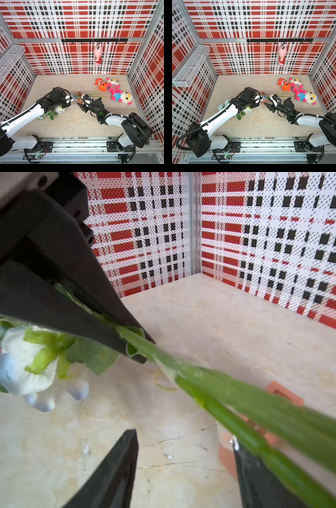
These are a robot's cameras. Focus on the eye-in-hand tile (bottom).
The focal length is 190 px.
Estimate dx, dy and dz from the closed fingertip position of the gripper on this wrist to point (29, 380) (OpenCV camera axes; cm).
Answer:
(-11.8, -1.9, 6.5)

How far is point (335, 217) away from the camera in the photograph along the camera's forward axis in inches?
14.84

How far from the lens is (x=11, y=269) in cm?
8.2

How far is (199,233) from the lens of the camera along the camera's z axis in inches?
28.81

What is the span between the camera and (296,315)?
19.10 inches

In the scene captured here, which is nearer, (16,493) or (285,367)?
(16,493)

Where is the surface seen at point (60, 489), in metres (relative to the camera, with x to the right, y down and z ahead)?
(-0.130, 0.170, 0.245)

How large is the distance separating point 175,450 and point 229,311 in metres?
0.389

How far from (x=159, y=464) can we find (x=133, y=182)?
0.679 metres

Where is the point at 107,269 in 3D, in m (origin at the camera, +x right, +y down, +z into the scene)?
(-0.199, -0.222, 0.647)

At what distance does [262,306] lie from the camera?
53.6cm

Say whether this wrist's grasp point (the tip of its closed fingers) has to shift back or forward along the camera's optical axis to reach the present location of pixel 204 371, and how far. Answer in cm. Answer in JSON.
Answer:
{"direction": "back", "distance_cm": 1.8}

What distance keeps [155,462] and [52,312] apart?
233 mm

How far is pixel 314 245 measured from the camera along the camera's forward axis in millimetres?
430

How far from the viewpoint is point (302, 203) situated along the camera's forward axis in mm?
419

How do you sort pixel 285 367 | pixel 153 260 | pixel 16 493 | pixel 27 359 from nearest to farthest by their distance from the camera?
pixel 27 359
pixel 16 493
pixel 285 367
pixel 153 260

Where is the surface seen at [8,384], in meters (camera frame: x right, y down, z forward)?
(-0.126, 0.033, 0.161)

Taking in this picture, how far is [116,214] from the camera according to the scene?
58.4cm

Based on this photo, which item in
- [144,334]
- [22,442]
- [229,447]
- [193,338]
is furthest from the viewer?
[193,338]

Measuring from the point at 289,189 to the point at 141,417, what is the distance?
0.583 metres

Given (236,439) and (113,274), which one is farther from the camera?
(113,274)

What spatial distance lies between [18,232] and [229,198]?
0.670 m

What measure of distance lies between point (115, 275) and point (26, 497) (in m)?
0.575

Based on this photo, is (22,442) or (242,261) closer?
(22,442)

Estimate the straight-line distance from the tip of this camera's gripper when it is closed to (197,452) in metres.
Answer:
0.189

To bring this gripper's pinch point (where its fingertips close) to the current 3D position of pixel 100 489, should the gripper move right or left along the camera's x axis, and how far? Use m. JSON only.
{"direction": "left", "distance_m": 0.030}

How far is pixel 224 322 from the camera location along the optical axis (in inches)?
19.36
